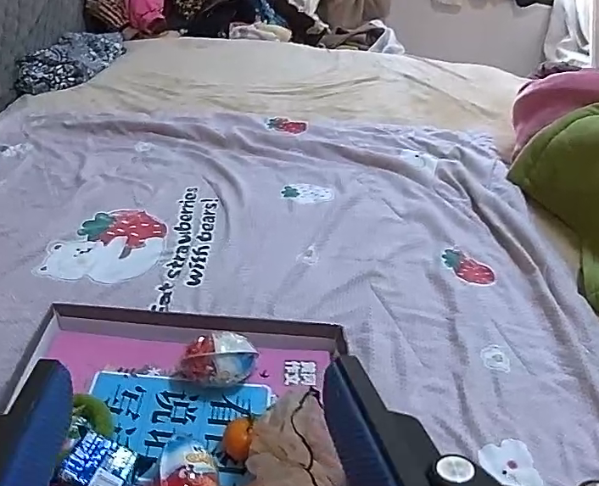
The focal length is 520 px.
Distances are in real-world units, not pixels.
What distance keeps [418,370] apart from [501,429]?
10.7cm

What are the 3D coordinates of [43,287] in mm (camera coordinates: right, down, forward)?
(-293, 53, 549)

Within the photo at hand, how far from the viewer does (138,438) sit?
41.0cm

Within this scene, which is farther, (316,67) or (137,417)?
(316,67)

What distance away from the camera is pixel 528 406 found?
1.537 feet

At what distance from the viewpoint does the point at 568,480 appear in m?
0.393

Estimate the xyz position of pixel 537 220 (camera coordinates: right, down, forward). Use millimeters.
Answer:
(378, -32, 761)

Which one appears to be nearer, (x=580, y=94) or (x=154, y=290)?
(x=154, y=290)

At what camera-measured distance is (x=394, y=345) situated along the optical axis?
1.748 ft

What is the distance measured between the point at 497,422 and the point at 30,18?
1454mm

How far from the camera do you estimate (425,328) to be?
0.556 metres

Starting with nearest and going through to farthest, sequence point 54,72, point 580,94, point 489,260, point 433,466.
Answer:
point 433,466
point 489,260
point 580,94
point 54,72

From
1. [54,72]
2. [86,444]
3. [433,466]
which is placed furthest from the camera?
[54,72]

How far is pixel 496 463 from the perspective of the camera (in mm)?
413

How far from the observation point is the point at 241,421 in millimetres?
406

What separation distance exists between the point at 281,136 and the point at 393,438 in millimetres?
841

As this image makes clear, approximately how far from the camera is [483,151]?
2.962ft

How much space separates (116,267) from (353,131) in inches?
21.91

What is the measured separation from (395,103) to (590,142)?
1.909ft

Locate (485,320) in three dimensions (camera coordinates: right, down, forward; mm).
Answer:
(215, 87, 567)

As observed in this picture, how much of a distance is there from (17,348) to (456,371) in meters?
0.449

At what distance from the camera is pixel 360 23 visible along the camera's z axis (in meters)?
2.508

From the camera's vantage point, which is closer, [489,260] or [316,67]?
[489,260]
